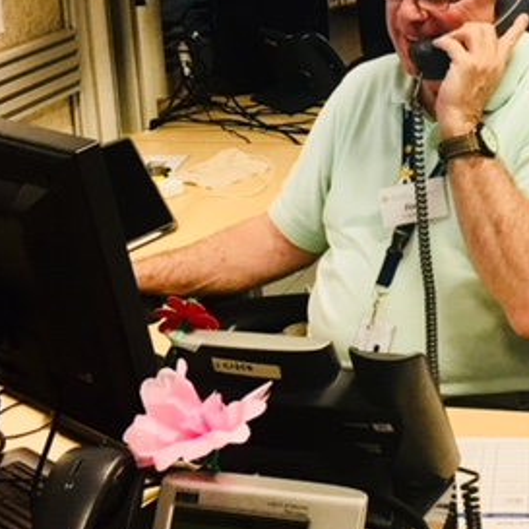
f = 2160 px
1. Identify the one closer to the camera: the surface at <212, 183> or the lanyard.
the lanyard
2. Roughly how far is the lanyard at <404, 175> from the surface at <212, 183> in the actual scene?
0.67 meters
3. Of the surface at <237, 345> and the surface at <467, 53>, which sits deeper in the scene?
the surface at <467, 53>
4. What depth would a depth sensor at the camera report for the black cable at <423, 235>?
2.67 meters
5. distance from camera to the surface at <353, 217>?
2.79 meters
6. how far between the black cable at <423, 235> and the surface at <237, 345>
0.80 meters
7. How far is the surface at <353, 217> located from the surface at <467, 53>?
0.27 meters
